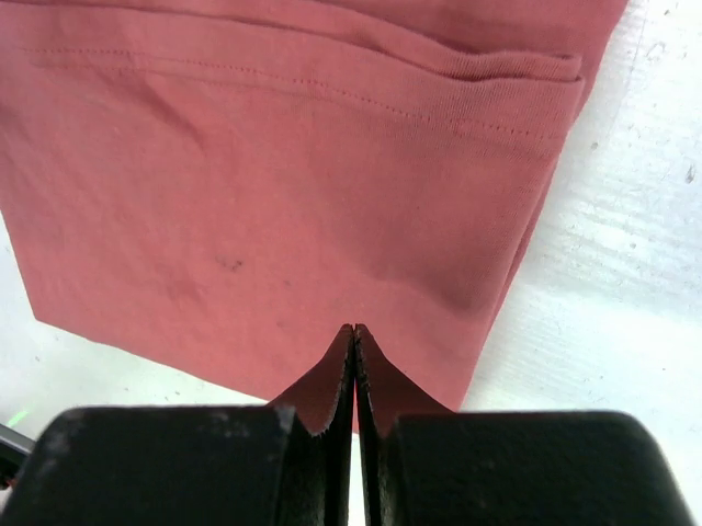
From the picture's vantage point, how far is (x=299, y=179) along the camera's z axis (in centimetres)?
16.1

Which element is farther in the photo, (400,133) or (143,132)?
(143,132)

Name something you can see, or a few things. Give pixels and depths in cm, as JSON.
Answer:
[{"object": "salmon-pink t-shirt", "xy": [275, 186], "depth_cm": 16.8}, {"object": "white table", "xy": [625, 318], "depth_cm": 16.3}]

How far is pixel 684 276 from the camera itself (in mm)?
148

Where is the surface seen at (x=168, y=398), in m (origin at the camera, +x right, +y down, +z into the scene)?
(-0.133, 0.089, 0.298)

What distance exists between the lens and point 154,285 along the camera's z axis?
0.219 metres

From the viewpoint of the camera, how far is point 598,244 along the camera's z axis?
152 mm

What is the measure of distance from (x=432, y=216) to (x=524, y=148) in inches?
1.41

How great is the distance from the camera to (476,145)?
5.08 inches

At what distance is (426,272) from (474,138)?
0.167 ft

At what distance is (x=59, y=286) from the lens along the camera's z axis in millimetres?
231

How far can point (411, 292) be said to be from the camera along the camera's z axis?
0.546 ft

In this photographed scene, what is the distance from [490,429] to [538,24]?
0.125 meters

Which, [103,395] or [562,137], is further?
[103,395]

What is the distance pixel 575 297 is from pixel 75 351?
324 mm

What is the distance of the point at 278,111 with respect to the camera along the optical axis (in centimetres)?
14.8

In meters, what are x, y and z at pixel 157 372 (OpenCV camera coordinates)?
(-0.135, 0.068, 0.285)
